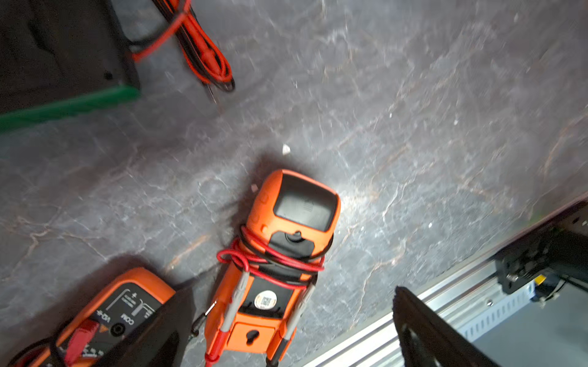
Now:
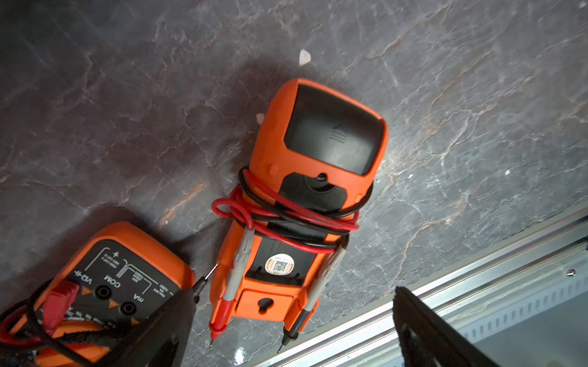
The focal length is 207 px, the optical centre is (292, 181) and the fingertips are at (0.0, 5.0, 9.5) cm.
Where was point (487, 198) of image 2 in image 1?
[419, 244]
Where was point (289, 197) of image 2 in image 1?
[274, 248]
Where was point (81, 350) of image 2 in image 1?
out of view
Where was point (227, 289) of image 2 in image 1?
[224, 321]
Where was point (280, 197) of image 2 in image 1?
[268, 247]
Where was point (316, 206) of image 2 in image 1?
[293, 254]
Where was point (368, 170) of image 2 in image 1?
[328, 228]
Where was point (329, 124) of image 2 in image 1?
[302, 199]
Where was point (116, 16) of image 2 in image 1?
[160, 123]
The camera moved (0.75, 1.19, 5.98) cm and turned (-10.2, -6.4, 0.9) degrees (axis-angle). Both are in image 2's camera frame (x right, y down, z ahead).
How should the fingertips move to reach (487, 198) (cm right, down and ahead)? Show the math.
In image 1: (419, 244)
Lens distortion: small
Without the rotation = (419, 244) rotated by (10.2, 6.4, -0.9) degrees = (448, 206)
Disparity in x = 448 − 487 = -39 px
Pixels from centre = 448 − 292 = 156 px
Depth = (focal length × move right − pixels from centre × move ahead) / disparity = (207 × 0.75 − 156 × 5.98) / (-39) = (155.25 − 932.88) / (-39) = -777.63 / (-39) = 19.9 cm
Right of the camera ≈ 18.9 cm
Down from the camera ≈ 1.5 cm
Offset = (right, down, depth) − fingertips = (18.9, 1.5, 19.9) − (0.0, 5.0, 9.5) = (18.9, -3.5, 10.4) cm
Would closing now pinch that exact spot? no
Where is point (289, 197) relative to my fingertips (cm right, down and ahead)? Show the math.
In image 1: (274, 248)
Lens distortion: small, but non-square pixels can throw off triangulation
Depth by eye ≈ 11.8 cm
Right of the camera = (x − centre x) × depth / focal length = (289 − 292) × 11.8 / 207 = -0.2 cm
Down from the camera = (y − centre y) × depth / focal length = (197 − 181) × 11.8 / 207 = 0.9 cm
Offset = (right, down, depth) − fingertips = (-0.2, 0.9, 11.8) − (0.0, 5.0, 9.5) = (-0.2, -4.1, 2.3) cm
Would closing now pinch that exact spot? no
